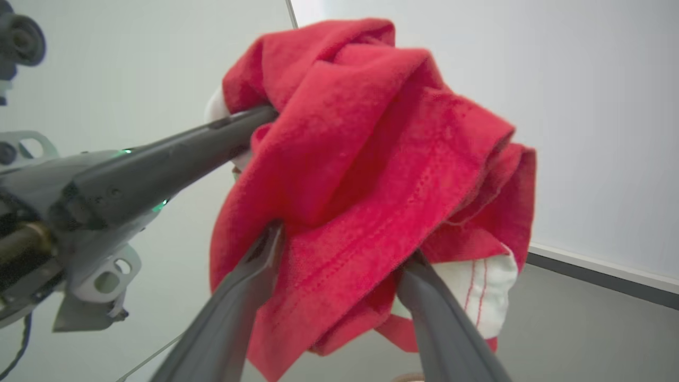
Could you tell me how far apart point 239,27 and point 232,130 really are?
83.6cm
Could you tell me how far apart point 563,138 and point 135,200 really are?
68.5cm
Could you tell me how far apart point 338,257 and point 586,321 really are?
67.5cm
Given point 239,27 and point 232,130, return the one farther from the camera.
Point 239,27
